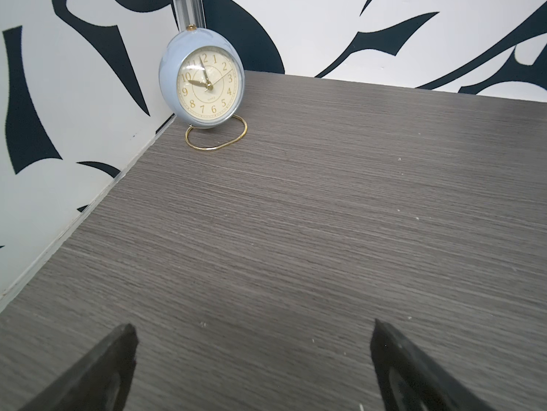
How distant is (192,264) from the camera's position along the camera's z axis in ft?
0.623

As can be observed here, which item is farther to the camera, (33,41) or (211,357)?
(33,41)

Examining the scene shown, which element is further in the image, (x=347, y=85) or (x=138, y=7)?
(x=347, y=85)

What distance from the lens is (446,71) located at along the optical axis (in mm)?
379

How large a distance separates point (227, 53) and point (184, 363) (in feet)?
0.813

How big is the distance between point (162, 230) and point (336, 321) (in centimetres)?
15.3

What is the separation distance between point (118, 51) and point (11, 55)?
0.119 m

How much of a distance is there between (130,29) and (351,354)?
403mm

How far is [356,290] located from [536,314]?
0.111 meters

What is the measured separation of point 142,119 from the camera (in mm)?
348

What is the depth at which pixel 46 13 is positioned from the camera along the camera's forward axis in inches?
8.07

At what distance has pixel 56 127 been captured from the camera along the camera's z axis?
0.233 metres

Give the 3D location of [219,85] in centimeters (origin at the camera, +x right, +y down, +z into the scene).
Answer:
(-5.7, -11.6, 24.8)

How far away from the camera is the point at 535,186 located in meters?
0.251

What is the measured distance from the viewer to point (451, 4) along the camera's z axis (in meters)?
0.330

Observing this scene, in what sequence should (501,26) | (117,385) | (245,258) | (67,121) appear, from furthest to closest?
(501,26) → (67,121) → (245,258) → (117,385)

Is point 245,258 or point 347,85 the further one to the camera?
point 347,85

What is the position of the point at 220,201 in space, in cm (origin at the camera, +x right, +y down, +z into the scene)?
(-5.2, -0.4, 23.1)

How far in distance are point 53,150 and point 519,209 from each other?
444 millimetres

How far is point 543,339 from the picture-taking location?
0.167 metres

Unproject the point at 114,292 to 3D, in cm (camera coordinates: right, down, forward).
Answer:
(-11.8, 6.0, 17.3)

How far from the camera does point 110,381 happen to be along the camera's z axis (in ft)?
0.247

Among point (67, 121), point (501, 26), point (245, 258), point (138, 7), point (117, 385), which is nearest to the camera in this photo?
point (117, 385)
